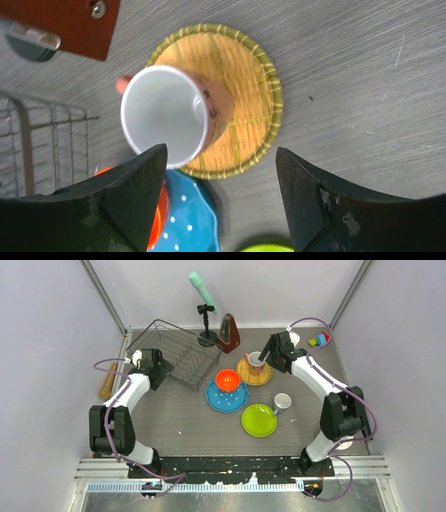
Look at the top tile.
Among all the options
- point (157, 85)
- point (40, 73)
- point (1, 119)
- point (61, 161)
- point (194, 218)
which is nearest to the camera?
point (157, 85)

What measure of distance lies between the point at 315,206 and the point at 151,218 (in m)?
0.09

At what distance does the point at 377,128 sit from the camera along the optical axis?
22.9 centimetres

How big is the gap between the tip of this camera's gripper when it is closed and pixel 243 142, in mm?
116

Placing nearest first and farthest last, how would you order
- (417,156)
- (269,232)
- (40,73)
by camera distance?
(417,156)
(269,232)
(40,73)

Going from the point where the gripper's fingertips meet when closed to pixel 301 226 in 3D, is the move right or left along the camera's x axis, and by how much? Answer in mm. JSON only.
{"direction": "right", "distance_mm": 38}

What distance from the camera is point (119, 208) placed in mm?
86

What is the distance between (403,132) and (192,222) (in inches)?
10.66

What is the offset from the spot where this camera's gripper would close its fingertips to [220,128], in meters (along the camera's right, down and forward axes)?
(0.000, -0.015, 0.053)

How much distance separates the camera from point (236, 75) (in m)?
0.25

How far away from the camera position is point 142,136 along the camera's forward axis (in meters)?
0.20

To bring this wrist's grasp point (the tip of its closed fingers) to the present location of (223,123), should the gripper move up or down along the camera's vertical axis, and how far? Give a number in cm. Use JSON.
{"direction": "up", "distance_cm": 2.0}

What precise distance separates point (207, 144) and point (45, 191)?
1.374ft

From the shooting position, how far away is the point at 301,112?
0.25 meters

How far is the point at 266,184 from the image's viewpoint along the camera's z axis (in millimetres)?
279

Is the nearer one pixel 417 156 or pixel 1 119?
pixel 417 156

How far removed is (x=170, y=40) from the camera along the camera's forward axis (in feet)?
0.86

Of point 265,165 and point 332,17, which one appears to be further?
point 265,165

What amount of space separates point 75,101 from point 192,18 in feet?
0.77

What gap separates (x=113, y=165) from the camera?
1.167ft

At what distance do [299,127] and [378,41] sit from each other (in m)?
0.11

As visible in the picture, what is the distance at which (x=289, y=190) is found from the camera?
0.12m

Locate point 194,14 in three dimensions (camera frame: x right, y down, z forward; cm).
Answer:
(-3.6, -13.4, 27.0)

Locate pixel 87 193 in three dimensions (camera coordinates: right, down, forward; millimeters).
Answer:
(-44, 21, 72)

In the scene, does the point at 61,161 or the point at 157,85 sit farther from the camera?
the point at 61,161

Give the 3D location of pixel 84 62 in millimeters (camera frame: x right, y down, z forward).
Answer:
(-211, -96, 338)

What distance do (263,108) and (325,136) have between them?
0.07 metres
